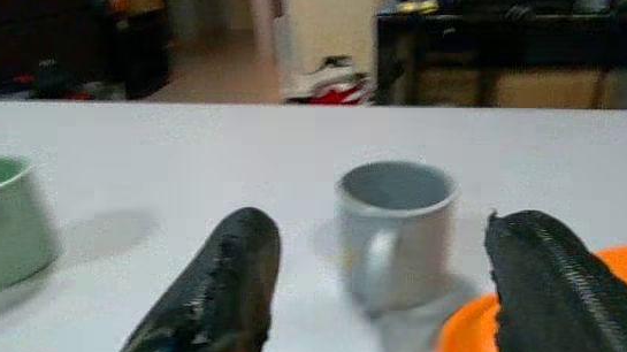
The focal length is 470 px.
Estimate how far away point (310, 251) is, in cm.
38.3
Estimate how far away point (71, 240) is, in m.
0.417
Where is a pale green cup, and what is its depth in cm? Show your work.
Position in the image: (13, 221)
Opposite edges: (21, 159), (21, 282)
Apparent span = 282 - 159 = 123 px
Physical span ≈ 9.7 cm
Depth = focal length * physical span / apparent span = 470 * 9.7 / 123 = 37.1 cm
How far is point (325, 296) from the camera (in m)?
0.334
